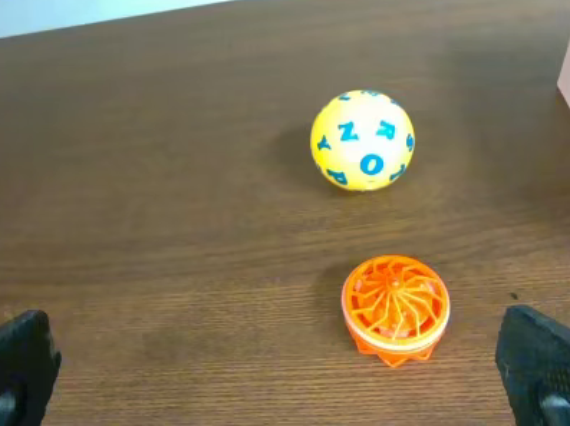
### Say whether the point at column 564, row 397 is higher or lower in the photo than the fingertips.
Lower.

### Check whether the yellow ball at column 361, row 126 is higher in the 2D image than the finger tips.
Yes.

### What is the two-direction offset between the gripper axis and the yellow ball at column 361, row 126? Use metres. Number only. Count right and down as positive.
+0.046, +0.026

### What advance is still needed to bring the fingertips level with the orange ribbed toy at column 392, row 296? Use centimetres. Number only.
10.4

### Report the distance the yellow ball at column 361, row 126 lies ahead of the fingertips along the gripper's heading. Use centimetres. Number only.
18.6

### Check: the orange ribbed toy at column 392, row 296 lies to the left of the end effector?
No.

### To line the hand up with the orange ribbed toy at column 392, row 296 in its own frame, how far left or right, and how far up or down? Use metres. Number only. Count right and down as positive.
+0.054, +0.082

